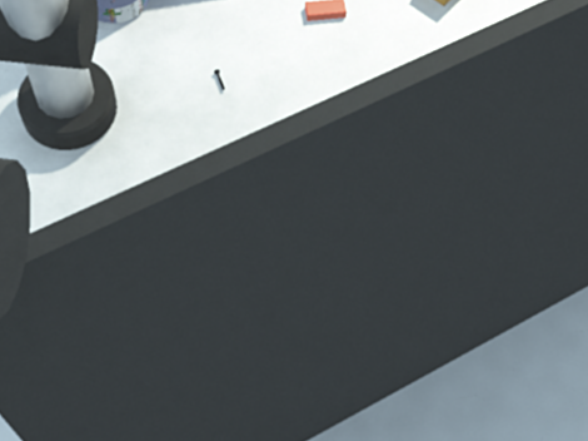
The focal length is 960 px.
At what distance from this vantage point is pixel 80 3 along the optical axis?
897mm

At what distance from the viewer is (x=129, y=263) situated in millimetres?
757

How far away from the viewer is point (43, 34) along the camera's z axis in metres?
0.892

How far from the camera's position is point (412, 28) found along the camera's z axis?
1.148 meters

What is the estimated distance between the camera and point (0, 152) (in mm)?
1050

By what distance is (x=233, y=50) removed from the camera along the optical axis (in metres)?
1.123
